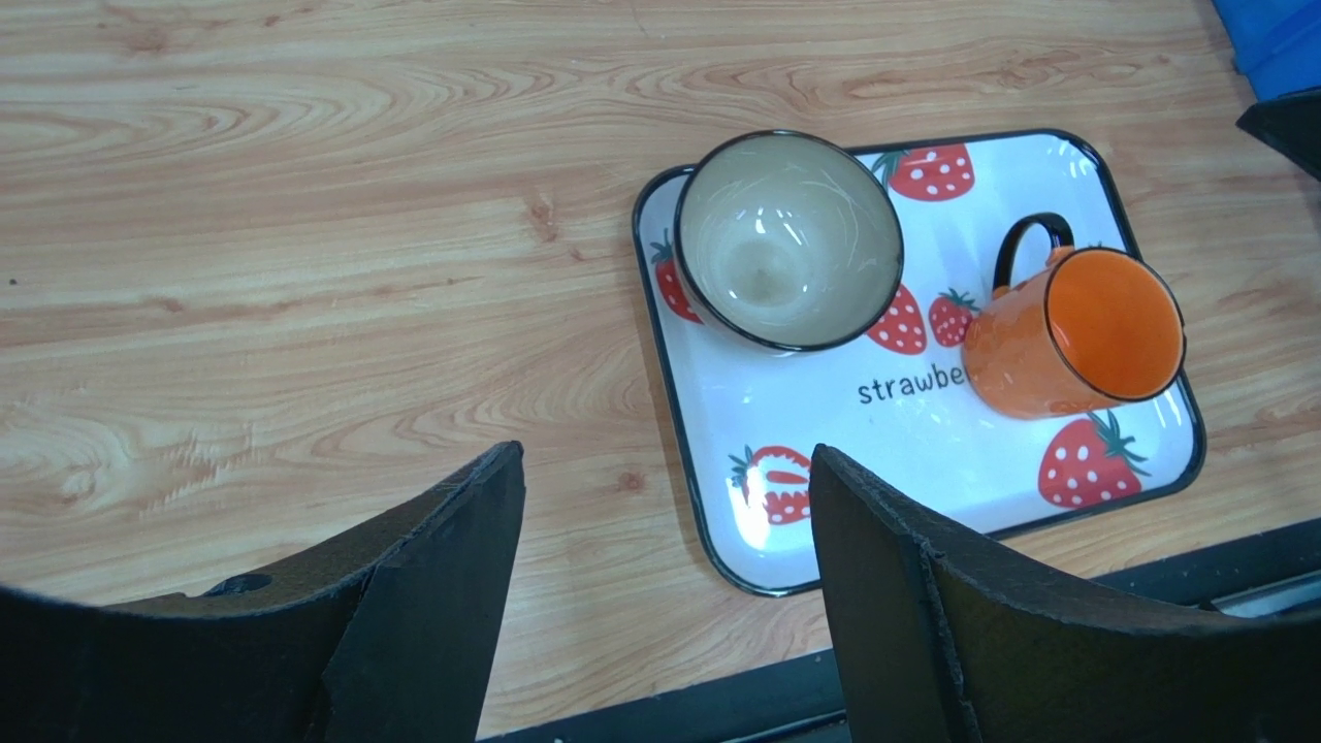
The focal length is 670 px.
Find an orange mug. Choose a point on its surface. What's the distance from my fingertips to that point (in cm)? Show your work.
Where the fingertips would meet: pixel (666, 463), depth ≈ 14.9 cm
Orange mug: pixel (1053, 338), depth ≈ 35.6 cm
Ahead = object depth - fingertip depth = 35.6 - 14.9 = 20.7 cm
Right of the fingertips ≈ 20.6 cm
Down from the fingertips ≈ -4.0 cm
Straight-line distance = √(ahead² + right² + down²) = √(20.7² + 20.6² + (-4.0)²) = 29.5 cm
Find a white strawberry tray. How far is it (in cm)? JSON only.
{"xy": [873, 398], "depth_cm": 42.3}
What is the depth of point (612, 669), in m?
0.362
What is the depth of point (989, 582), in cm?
7.5
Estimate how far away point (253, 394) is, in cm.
36.2
